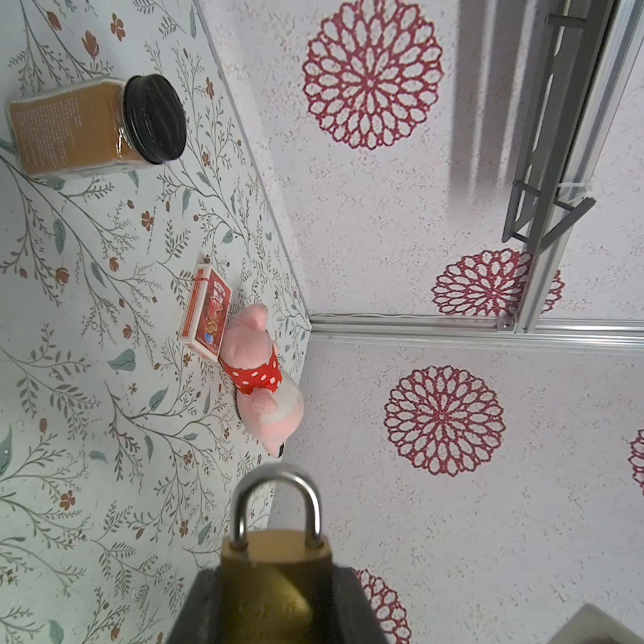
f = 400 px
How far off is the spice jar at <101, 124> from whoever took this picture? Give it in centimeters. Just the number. 23.2
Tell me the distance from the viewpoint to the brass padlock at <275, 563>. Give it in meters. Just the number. 0.088
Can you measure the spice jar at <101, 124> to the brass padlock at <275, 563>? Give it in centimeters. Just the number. 24.2
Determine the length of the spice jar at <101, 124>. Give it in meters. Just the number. 0.107
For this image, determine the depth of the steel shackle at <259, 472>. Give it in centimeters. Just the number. 9.4
